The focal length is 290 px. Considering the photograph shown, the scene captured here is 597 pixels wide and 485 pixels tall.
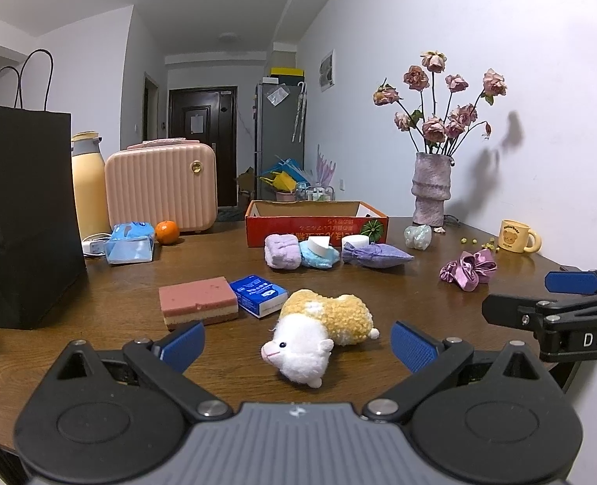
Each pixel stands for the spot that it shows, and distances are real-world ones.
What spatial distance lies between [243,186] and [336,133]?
104.44 inches

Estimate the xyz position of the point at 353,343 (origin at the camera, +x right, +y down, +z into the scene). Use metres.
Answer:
(0.060, 0.110, 0.305)

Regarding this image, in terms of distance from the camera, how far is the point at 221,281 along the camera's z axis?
40.3 cm

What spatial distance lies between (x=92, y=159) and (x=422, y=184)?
993mm

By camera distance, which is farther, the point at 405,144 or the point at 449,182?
the point at 405,144

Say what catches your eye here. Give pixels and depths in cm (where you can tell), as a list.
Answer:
- blue tissue pack (259, 296): 37.7 cm
- yellow bear mug (516, 234): 64.6 cm
- wooden table (339, 287)
- lilac folded cloth (281, 255): 50.4 cm
- pink case (161, 189): 68.0 cm
- lavender drawstring pouch (375, 255): 51.8 cm

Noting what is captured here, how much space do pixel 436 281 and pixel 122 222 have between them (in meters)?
0.748

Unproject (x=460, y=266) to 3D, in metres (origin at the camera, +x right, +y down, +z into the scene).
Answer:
(0.284, 0.040, 0.456)

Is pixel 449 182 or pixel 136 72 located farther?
pixel 136 72

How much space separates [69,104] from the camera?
2.043 m

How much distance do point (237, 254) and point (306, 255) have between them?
0.162m

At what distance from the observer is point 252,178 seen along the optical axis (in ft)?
14.119

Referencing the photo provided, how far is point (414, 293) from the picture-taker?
444mm

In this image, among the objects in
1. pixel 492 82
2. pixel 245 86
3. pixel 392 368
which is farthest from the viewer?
pixel 245 86

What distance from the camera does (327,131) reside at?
249.5 cm

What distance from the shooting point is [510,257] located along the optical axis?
2.016 feet

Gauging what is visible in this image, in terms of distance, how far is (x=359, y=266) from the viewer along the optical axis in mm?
552

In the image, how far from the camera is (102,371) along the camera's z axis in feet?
0.216
